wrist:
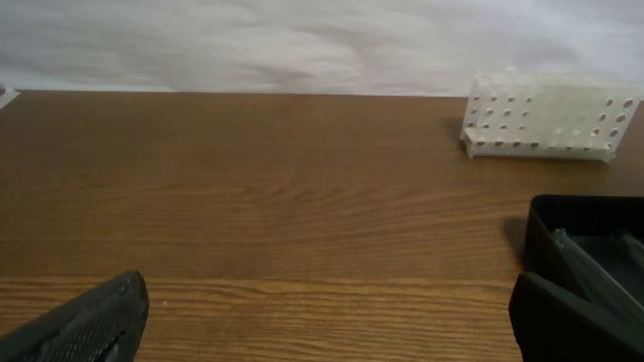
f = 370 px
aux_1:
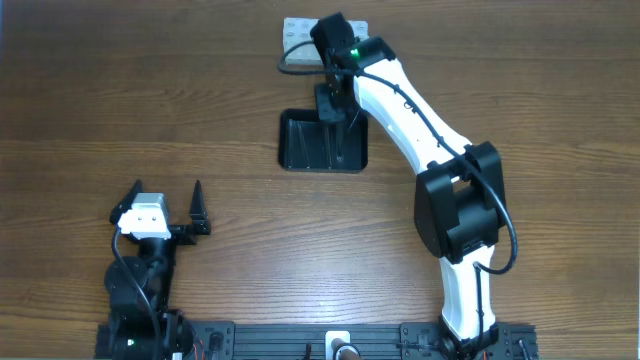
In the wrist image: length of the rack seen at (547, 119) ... 19.0 centimeters
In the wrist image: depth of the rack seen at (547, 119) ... 44.5 centimeters
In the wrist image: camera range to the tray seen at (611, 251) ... 32.8 centimeters
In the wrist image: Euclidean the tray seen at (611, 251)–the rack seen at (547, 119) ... 17.5 centimeters
